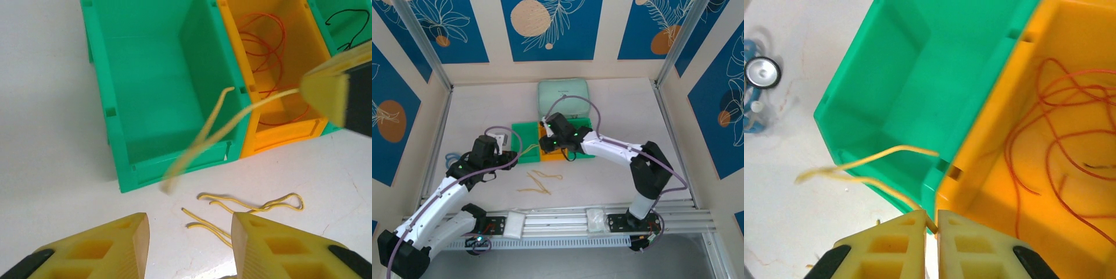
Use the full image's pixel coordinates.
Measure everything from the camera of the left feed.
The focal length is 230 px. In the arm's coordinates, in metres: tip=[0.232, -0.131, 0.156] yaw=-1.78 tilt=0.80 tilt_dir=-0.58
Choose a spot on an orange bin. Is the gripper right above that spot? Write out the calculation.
Orange bin: pixel (244, 75)
Spot straight below the gripper: (140, 214)
Offset right in the picture ≈ 0.074 m
Offset up in the picture ≈ 0.117 m
Picture right, in the arm's axes = (cos(yaw), sin(yaw)) = (cos(-1.78), sin(-1.78)) = (-0.208, -0.978)
Picture up, in the arm's axes = (-sin(yaw), cos(yaw)) = (0.978, -0.208)
Move = offset right × picture right + offset up × picture up = 0.074 × (-0.208, -0.978) + 0.117 × (0.978, -0.208) = (0.099, -0.097) m
Target = tip + move = (0.232, -0.131) + (0.099, -0.097) = (0.331, -0.228) m
Length of the move = √(0.099² + (-0.097)²) = 0.139 m
Lined up (within 0.02 m)? 0.139 ≥ 0.02, so no
